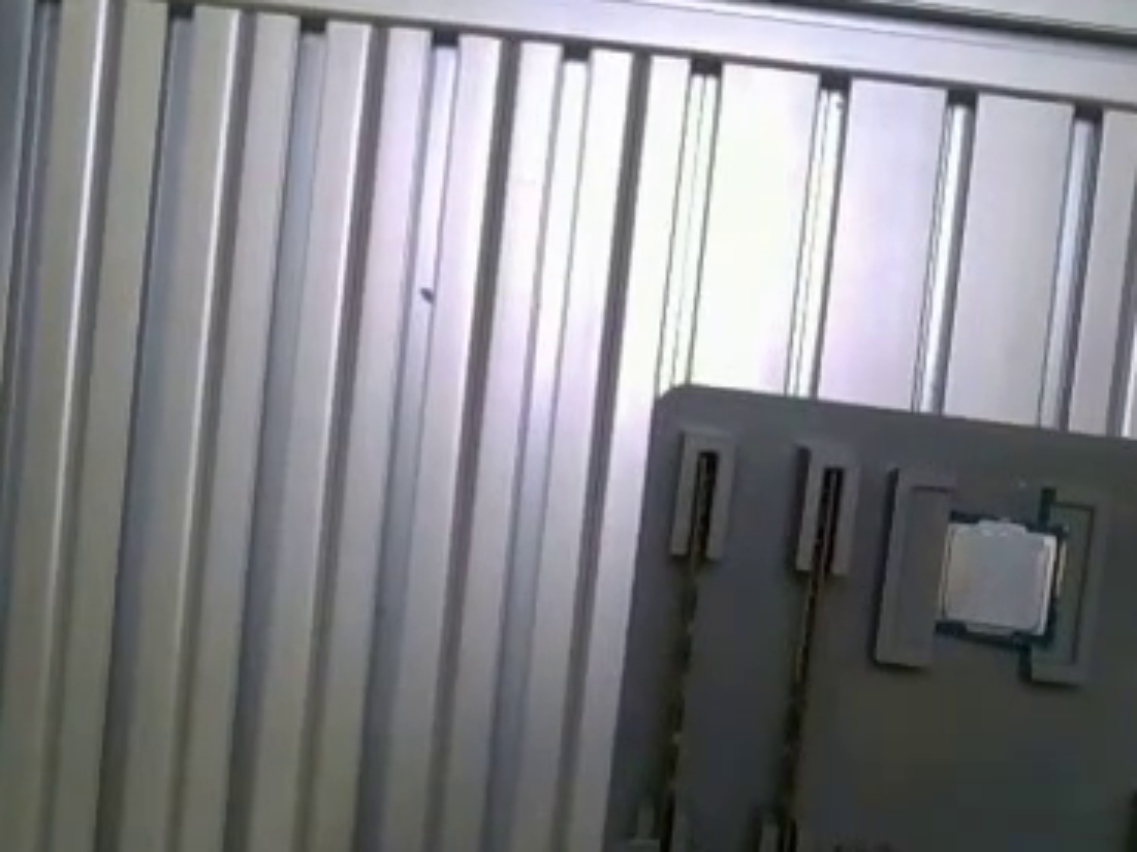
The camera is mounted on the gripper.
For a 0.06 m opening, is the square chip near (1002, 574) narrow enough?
Yes.
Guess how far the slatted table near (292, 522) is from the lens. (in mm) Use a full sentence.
The z-distance from the camera to the slatted table near (292, 522) is 374 mm.
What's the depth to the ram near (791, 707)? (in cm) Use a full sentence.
Looking through the camera, the ram near (791, 707) is about 36.9 cm away.
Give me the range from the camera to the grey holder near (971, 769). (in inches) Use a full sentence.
The range from the camera to the grey holder near (971, 769) is 14.8 in.
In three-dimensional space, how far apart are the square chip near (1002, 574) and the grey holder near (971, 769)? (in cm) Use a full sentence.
The distance separating the square chip near (1002, 574) and the grey holder near (971, 769) is roughly 6.2 cm.
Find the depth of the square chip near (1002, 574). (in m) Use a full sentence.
The estimated depth of the square chip near (1002, 574) from the camera is 0.364 m.
